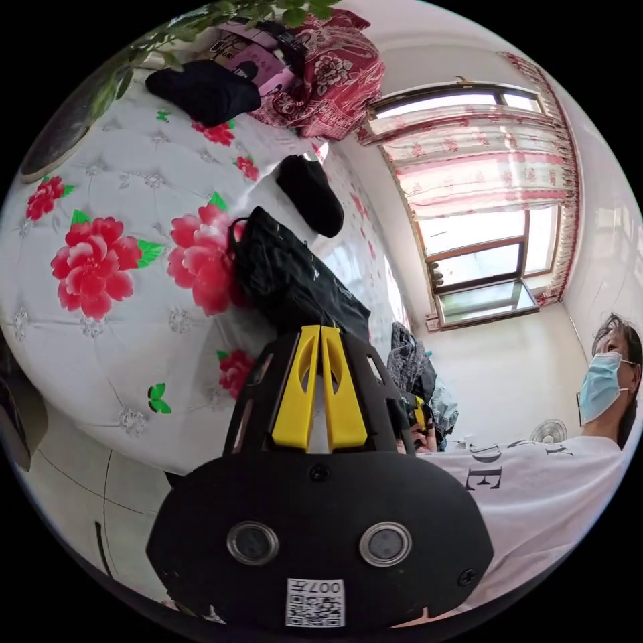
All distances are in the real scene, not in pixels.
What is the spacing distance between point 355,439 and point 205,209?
0.351 meters

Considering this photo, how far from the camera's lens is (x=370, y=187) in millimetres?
1331

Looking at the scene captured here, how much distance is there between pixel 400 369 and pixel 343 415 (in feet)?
3.520

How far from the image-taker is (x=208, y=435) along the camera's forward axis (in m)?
0.189

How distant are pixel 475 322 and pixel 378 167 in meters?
2.042

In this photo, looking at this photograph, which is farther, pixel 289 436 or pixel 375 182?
pixel 375 182

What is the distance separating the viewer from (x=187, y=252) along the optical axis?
209mm

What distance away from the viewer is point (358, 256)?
89.9cm

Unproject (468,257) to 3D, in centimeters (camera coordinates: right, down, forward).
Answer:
(177.4, -84.2, 179.8)

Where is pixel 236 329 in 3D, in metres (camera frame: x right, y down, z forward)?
(-0.132, 0.005, 0.266)

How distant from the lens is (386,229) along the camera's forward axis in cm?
160.7

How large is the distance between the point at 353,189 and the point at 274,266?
125.3 cm

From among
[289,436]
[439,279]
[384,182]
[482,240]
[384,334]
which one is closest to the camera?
[289,436]

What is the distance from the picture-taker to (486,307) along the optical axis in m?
2.035

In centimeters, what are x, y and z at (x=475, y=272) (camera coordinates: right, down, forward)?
(198.0, -70.6, 191.4)

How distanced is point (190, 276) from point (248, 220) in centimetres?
16.7

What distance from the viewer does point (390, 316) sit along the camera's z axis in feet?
4.198

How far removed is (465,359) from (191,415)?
8.920ft

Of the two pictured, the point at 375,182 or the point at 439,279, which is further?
the point at 439,279

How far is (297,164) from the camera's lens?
14.58 inches

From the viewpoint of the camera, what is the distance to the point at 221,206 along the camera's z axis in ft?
0.852

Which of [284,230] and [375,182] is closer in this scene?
[284,230]

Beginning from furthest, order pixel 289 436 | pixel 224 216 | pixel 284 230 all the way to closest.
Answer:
pixel 284 230 → pixel 224 216 → pixel 289 436
